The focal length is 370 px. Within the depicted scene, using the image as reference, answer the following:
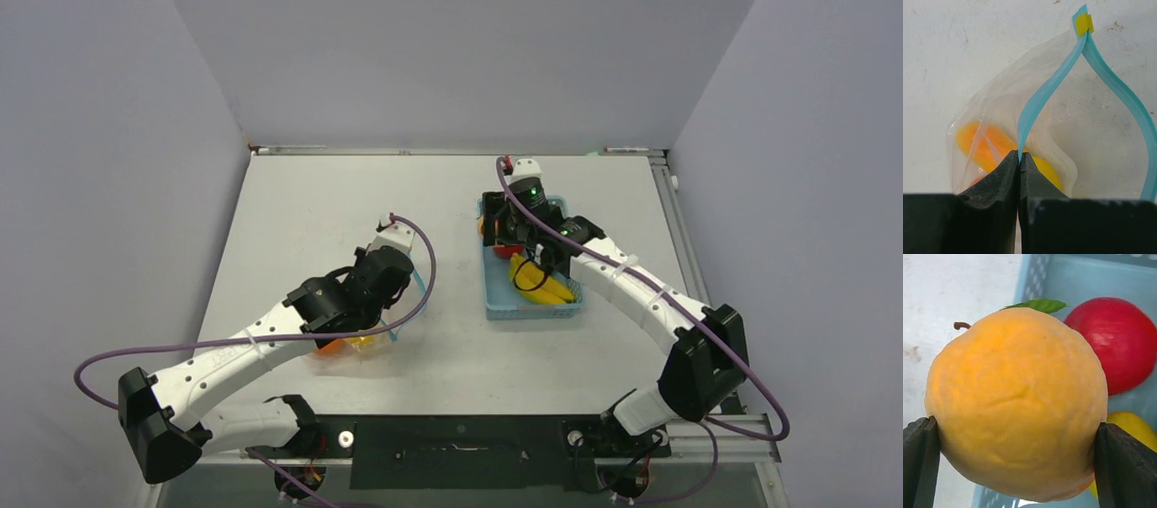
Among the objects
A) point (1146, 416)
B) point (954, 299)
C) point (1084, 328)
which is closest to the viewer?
point (1084, 328)

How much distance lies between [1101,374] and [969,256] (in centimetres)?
24.8

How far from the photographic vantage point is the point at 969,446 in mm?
128

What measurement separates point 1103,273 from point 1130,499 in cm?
27.1

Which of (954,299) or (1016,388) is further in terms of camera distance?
(954,299)

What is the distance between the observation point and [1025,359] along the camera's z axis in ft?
0.426

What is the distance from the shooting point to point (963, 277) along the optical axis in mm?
348

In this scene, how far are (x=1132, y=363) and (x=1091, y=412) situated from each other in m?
0.148

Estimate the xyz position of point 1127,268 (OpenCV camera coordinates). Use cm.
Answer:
(8.8, -10.1, 33.1)

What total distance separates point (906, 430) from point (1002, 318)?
5.4 centimetres

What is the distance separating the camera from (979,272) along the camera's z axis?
0.347 m

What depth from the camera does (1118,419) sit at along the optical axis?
10.93 inches

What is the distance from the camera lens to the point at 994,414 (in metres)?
0.125

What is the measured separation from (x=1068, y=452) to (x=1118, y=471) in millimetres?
24

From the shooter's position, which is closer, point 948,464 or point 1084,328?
point 1084,328

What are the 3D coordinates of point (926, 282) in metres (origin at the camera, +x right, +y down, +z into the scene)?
(-0.100, -0.095, 0.351)

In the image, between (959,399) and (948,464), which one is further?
(948,464)

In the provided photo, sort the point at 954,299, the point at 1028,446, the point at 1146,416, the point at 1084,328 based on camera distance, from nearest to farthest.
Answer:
the point at 1028,446 < the point at 1084,328 < the point at 1146,416 < the point at 954,299

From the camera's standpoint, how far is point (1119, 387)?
283 mm

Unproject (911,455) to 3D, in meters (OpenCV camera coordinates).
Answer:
(-0.035, 0.022, 0.107)

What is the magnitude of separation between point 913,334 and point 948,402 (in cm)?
23.8

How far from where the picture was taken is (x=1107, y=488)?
12.2 centimetres

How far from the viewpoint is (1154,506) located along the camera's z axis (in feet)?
0.266
